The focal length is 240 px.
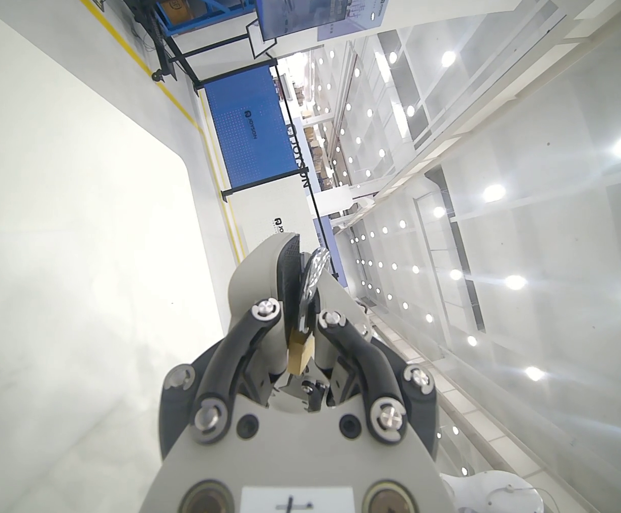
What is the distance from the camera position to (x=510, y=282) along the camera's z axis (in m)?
4.02

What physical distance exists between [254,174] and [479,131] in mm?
3689

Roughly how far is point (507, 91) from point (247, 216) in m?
3.90

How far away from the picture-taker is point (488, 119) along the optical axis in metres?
3.71

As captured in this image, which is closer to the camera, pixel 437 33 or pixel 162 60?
pixel 162 60

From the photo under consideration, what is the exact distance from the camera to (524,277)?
12.389 ft

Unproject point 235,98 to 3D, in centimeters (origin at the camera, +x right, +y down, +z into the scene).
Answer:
(-98.7, -208.3, 313.5)

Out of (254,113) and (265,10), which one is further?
(254,113)

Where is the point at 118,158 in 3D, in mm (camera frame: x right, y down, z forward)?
(-302, -153, 360)

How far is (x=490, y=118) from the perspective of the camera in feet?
12.06

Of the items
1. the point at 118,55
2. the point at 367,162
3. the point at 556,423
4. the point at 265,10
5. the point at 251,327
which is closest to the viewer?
the point at 251,327

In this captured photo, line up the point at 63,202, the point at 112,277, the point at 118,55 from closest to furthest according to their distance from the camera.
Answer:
the point at 63,202, the point at 112,277, the point at 118,55

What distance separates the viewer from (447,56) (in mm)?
3877

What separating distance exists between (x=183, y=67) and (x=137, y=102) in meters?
1.68

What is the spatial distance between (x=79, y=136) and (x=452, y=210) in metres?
5.59

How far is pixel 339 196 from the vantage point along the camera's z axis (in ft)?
20.07

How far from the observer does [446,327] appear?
5731 mm

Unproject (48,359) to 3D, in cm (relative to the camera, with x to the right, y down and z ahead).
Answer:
(-24.1, 9.5, 20.0)

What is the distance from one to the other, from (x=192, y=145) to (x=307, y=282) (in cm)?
310.9

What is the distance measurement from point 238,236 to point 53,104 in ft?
10.07

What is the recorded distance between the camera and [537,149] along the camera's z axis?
3.19 m

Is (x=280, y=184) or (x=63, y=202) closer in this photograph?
(x=63, y=202)

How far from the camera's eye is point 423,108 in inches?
186.61
